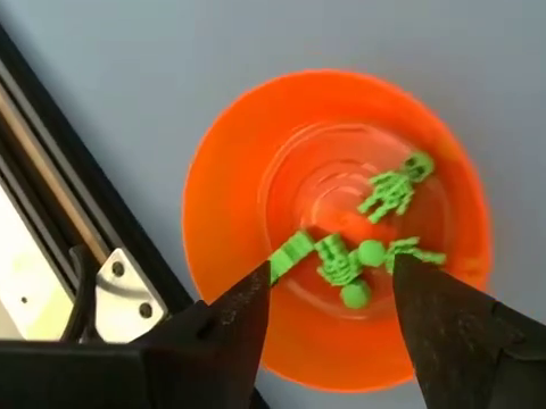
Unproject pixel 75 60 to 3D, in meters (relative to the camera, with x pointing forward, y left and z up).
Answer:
(0.253, 0.133, 0.097)

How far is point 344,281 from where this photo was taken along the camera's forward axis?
0.518 ft

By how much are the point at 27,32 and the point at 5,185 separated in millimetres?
115

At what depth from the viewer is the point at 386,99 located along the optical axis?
4.97 inches

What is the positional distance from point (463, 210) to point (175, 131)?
16.2 cm

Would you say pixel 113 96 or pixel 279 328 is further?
pixel 113 96

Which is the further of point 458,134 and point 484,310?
point 458,134

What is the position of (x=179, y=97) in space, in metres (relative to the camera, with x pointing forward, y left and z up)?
(0.215, 0.054, 0.062)

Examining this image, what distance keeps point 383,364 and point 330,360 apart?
22 mm

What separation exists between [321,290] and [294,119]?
3.05 inches

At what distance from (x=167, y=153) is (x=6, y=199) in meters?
0.169

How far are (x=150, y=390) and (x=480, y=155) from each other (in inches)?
5.92

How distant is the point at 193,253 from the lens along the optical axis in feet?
0.534

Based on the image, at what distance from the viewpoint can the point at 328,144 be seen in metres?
0.155

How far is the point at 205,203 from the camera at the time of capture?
16.4 centimetres

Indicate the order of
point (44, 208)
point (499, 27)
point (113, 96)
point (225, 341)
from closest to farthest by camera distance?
point (225, 341) → point (499, 27) → point (113, 96) → point (44, 208)

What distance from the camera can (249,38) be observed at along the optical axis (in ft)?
0.617

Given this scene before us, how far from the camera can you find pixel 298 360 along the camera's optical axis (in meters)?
0.153

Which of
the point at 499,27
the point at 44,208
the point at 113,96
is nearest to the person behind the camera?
the point at 499,27

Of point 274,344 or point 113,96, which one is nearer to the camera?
point 274,344

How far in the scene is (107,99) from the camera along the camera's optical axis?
243mm

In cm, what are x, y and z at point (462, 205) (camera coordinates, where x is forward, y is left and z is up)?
(12.7, -6.7, 0.0)

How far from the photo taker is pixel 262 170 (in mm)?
168
